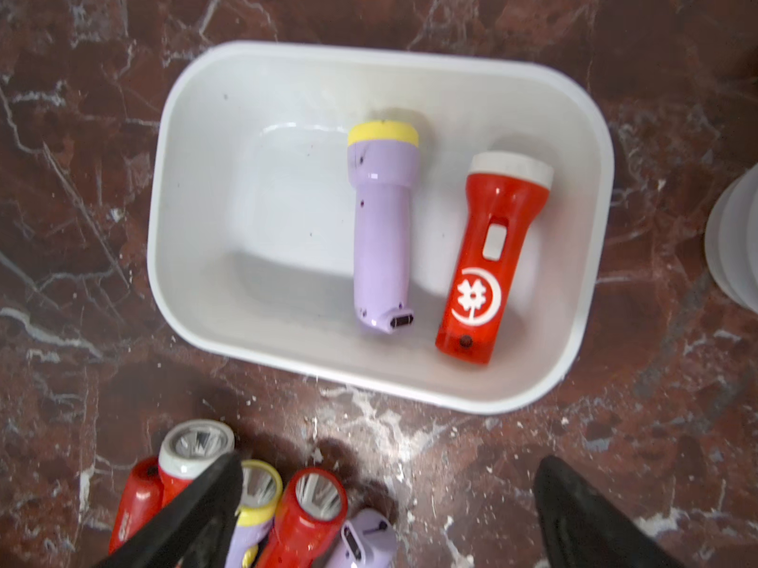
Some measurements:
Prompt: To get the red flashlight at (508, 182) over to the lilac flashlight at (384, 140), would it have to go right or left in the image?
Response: left

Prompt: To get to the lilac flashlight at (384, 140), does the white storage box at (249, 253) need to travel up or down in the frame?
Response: up

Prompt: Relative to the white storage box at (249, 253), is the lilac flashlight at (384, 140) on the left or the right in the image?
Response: right

